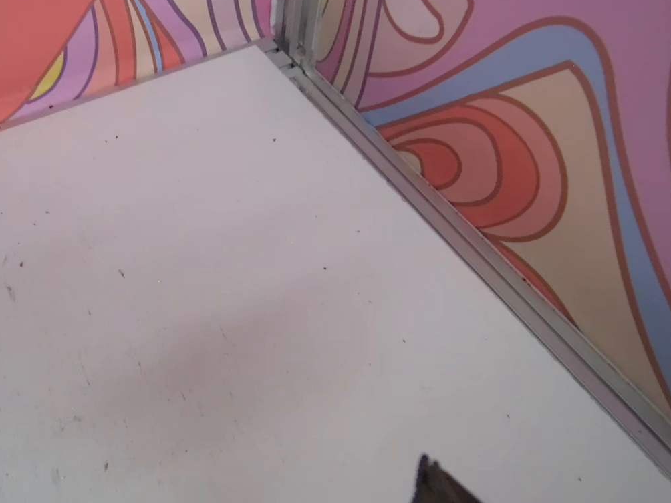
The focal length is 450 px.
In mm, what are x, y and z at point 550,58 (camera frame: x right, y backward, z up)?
(118, -311, 107)

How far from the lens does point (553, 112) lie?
32.4 cm

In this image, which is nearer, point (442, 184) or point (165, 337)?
point (165, 337)

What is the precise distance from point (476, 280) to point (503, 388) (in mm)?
65

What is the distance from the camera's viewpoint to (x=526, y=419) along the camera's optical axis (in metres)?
0.278

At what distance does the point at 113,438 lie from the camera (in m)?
0.219

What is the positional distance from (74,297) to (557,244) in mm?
323

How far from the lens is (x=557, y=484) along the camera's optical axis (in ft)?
0.862

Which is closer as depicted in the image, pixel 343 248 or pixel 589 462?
pixel 589 462

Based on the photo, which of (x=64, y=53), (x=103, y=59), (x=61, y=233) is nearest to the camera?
(x=61, y=233)

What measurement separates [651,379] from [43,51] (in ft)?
1.628

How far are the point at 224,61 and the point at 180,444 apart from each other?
0.331m

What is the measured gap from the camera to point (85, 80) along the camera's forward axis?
38.2cm

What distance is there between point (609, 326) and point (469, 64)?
184 mm

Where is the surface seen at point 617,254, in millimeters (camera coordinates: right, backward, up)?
(156, -329, -1)

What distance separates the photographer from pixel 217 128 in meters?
0.366

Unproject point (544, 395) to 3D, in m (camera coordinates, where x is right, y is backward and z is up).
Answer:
(0.104, -0.289, -0.072)

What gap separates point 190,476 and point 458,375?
157 millimetres

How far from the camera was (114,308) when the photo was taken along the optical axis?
25.9 cm

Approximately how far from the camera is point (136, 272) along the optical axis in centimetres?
27.6

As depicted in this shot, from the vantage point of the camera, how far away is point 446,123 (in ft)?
1.295

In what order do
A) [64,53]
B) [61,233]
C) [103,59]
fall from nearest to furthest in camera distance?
[61,233]
[64,53]
[103,59]

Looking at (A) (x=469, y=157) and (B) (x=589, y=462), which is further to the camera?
(A) (x=469, y=157)
